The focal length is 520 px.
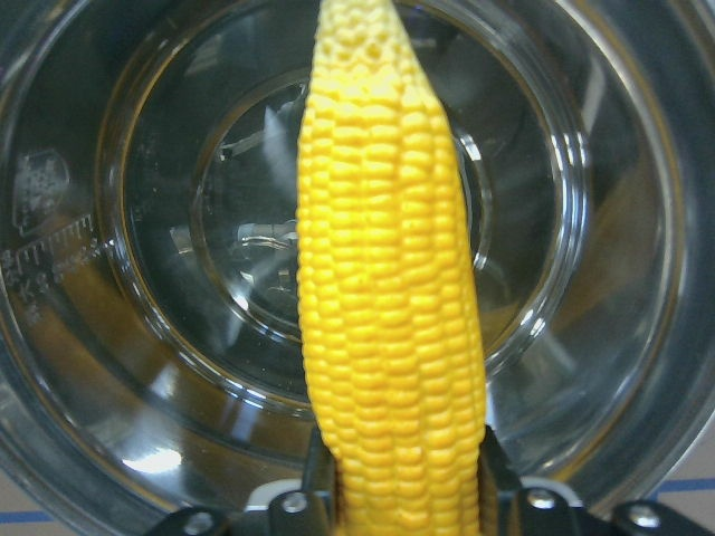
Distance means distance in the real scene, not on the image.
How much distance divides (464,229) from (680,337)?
0.084 meters

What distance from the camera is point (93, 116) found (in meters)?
0.181

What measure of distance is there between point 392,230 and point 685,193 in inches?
3.63

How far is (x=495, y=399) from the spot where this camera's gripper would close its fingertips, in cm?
7.6

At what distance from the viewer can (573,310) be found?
0.203 m

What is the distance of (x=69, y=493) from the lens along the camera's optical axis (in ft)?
0.563

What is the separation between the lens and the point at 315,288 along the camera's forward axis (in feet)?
0.420

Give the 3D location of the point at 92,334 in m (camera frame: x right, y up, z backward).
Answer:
(-0.105, -0.026, -0.200)

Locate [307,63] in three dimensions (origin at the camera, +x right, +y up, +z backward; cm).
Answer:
(-2.2, 8.3, -20.9)

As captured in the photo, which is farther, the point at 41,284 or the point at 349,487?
the point at 41,284

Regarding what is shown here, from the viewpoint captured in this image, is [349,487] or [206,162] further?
[206,162]

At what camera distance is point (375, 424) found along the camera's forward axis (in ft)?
0.427

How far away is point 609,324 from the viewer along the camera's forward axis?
0.603 ft

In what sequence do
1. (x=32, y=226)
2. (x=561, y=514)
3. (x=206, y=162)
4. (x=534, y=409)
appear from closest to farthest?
1. (x=561, y=514)
2. (x=32, y=226)
3. (x=534, y=409)
4. (x=206, y=162)

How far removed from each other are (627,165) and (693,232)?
31 mm

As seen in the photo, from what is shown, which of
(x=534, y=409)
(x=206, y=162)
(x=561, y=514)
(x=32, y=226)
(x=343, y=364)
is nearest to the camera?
(x=561, y=514)

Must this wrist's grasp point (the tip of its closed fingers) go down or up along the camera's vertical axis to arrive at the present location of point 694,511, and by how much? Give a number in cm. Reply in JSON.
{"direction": "down", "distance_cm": 10.6}

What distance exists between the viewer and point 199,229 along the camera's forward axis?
0.236 m

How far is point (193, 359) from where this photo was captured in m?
0.241

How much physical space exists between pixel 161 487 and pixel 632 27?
0.693ft

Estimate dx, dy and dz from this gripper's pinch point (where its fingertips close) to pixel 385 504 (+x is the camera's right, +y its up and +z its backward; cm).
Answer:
(-0.6, -0.4, 2.5)

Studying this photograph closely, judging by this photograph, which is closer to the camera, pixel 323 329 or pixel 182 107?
pixel 323 329

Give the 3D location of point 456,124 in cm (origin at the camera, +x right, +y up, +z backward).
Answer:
(3.9, 6.0, -21.6)

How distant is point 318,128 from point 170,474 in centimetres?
15.0

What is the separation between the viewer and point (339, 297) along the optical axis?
0.125 metres

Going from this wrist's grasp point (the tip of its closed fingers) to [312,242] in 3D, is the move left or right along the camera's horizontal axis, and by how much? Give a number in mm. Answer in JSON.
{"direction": "left", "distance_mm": 24}

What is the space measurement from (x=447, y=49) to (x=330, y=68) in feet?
0.317
